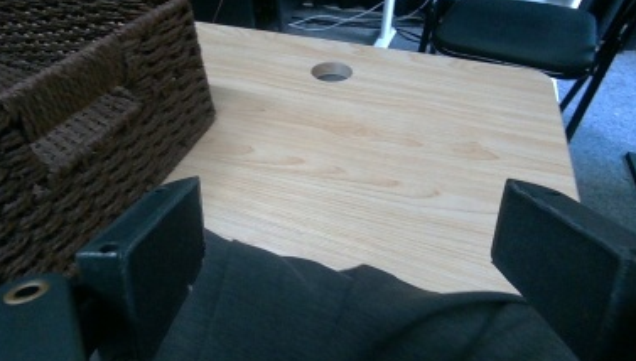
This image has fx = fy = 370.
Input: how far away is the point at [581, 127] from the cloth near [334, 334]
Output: 157.2 cm.
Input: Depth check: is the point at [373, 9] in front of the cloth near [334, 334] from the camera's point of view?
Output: No.
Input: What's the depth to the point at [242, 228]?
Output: 27.3 cm.
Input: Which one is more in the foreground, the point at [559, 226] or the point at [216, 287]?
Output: The point at [559, 226].
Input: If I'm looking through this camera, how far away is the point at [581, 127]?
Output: 137.9 cm.
